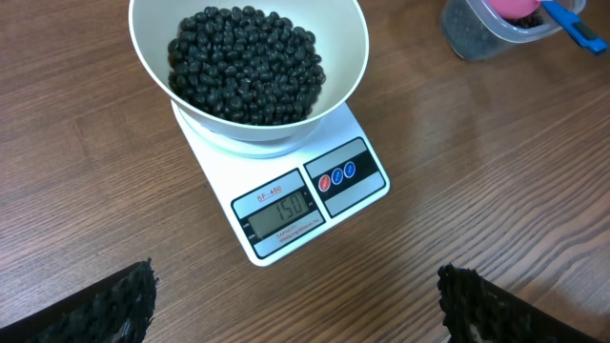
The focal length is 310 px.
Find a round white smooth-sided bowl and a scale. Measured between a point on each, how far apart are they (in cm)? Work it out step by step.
Round white smooth-sided bowl: at (331, 18), depth ≈ 26.9 cm
Scale: at (295, 182), depth ≈ 27.6 cm
Offset across the image ≈ 14.6 cm
Depth offset = 27.6 − 26.9 = 0.7 cm
Total distance = √(offset across the image² + depth offset²) = √(14.6² + 0.7²) = 14.6 cm
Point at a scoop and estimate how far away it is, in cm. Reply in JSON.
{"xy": [589, 38], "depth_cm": 31.4}
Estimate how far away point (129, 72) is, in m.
0.29
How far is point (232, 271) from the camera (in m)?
0.26
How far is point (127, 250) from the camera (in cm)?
25.0
